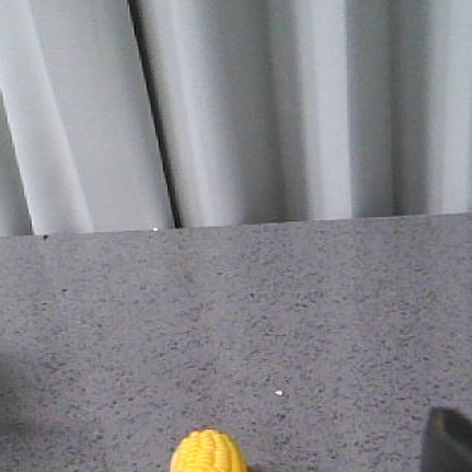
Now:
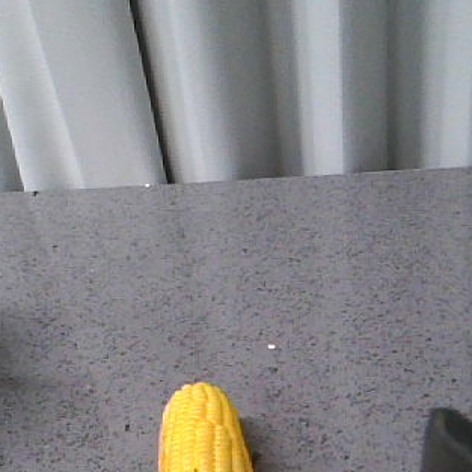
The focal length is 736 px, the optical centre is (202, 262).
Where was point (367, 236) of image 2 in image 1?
[373, 281]
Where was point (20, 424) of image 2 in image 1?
[28, 471]
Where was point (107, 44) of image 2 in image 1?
[118, 93]
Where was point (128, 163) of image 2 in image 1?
[137, 208]
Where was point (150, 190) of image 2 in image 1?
[158, 234]
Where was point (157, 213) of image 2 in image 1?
[165, 257]
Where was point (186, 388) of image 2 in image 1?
[194, 435]
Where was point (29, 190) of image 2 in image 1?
[39, 234]
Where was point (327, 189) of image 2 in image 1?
[334, 234]
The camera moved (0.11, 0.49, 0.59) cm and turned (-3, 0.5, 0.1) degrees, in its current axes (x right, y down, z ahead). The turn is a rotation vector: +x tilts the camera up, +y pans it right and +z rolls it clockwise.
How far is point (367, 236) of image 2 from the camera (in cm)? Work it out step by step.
In image 1: (373, 281)
Lens distortion: small
Corrected for the turn = (373, 281) rotated by (3, -0.5, -0.1) degrees = (366, 242)
Parallax in y = 242 − 236 = 6 px, too small to triangulate
Estimated depth ≈ 57.8 cm
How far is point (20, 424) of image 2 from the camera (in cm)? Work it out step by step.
In image 1: (28, 471)
Lens distortion: small
Corrected for the turn = (28, 471) rotated by (3, -0.5, -0.1) degrees = (24, 431)
Parallax in y = 431 − 424 = 7 px, too small to triangulate
Estimated depth ≈ 45.3 cm
